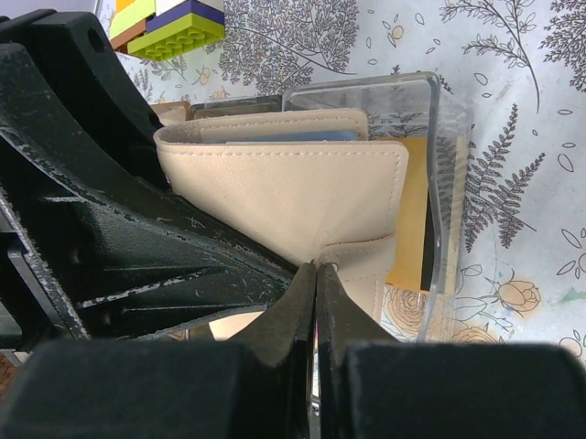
Prompt: Is point [526, 119] nearer the camera than point [46, 311], or is it the reverse?
Response: Point [46, 311] is closer to the camera.

Prompt: Between point [574, 200] and point [351, 187], what's closest to the camera?
Response: Point [351, 187], I think.

Prompt: distance from camera to point [110, 164]?
Response: Maybe 12.1 cm.

Prompt: How far is point [440, 305] from me, looking through this camera?
Response: Its depth is about 21.8 cm.

Prompt: Is the camera more than 4.3 cm away from point [329, 315]? Reply YES or NO.
Response: YES

Prompt: If I drew a straight line from point [329, 315] to point [46, 311], how long would it be?
Response: That's roughly 9.9 cm.

